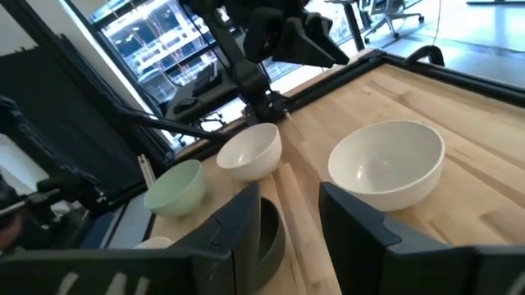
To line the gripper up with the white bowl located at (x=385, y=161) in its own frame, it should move 187 mm to the right and 118 mm down.
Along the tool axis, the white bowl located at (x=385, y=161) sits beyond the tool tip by 311 mm.
